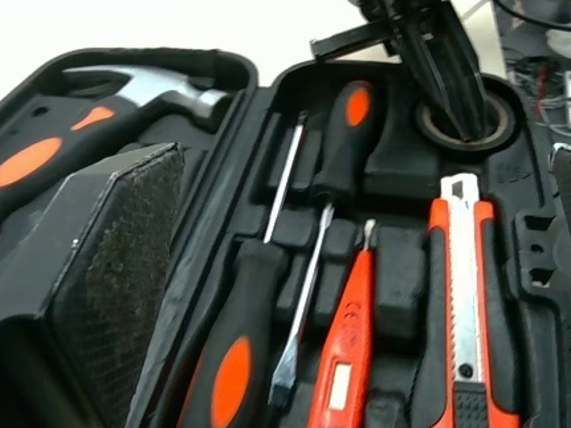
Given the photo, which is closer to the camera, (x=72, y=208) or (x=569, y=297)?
(x=72, y=208)

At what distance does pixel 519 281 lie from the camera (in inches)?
7.56

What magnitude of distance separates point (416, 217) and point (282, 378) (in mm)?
101

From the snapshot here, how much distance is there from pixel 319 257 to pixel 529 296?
0.086 m

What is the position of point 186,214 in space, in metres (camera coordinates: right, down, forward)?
(-0.042, 0.000, 0.230)

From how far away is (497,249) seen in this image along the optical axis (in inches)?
8.47

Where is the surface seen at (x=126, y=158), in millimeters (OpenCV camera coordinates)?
(-25, -9, 86)

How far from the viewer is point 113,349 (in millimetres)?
70

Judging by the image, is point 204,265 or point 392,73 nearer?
point 204,265

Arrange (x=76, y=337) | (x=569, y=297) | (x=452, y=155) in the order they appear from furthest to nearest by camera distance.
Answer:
(x=452, y=155)
(x=569, y=297)
(x=76, y=337)

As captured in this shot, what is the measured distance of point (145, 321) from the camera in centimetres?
8.0

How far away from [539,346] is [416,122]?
12.8 cm

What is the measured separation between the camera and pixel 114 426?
0.072 metres

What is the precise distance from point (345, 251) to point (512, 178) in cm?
8.7

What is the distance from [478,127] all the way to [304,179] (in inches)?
3.63

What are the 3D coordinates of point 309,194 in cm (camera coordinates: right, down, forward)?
(1.2, -1.0, 24.7)

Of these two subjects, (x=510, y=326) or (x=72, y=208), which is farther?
(x=510, y=326)

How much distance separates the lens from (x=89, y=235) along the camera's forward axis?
0.216 ft

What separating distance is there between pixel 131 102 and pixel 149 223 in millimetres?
221

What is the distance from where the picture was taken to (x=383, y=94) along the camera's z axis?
0.919 ft

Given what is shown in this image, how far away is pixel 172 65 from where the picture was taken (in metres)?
0.310

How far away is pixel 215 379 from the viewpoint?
0.189m

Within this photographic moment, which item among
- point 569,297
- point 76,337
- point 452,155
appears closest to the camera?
point 76,337
